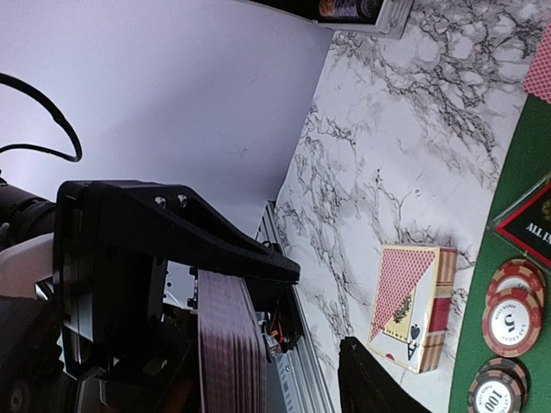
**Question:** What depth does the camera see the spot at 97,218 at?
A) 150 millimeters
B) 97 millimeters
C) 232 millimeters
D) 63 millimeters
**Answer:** B

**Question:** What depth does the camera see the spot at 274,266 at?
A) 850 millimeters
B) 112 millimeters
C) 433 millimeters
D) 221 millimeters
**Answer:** B

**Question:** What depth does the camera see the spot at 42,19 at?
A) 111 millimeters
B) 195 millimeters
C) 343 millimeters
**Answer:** C

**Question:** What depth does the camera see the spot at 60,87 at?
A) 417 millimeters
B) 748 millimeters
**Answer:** A

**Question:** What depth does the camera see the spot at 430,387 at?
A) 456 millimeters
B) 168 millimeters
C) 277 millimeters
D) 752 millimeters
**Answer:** B

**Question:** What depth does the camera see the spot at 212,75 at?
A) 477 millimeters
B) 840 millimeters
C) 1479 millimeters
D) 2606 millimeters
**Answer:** A

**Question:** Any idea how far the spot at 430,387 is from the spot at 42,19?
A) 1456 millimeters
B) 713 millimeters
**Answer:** B

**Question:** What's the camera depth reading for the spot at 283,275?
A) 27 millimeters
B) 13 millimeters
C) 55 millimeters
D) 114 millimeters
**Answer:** D

